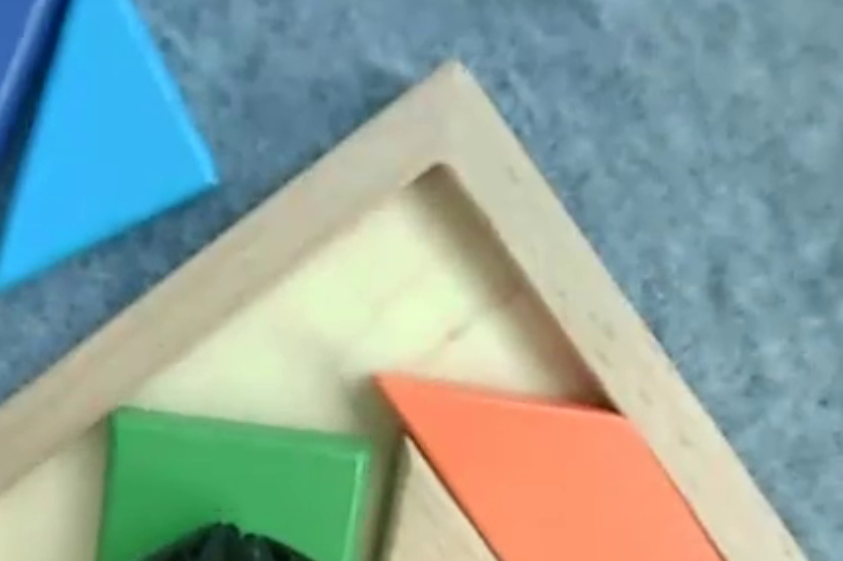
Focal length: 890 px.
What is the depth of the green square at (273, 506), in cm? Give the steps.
Real size ≈ 3.6 cm
Opposite edges: (102, 497), (369, 511)
Size in pixels = √((369 - 102)² + (511 - 497)²) = 267 px
Depth = focal length · real size / size in pixels = 890 · 3.6 / 267 = 12.0 cm
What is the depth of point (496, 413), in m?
0.12
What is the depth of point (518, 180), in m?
0.12
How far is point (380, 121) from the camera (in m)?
0.11
